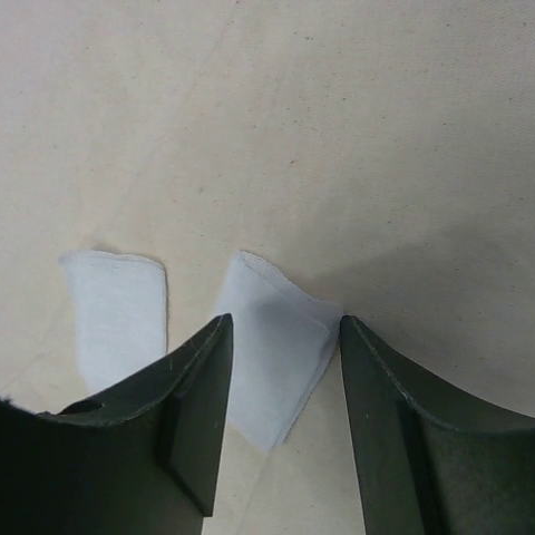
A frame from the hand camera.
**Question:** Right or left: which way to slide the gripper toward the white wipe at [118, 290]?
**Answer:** left

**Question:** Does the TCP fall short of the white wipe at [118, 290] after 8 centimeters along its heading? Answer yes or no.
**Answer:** no

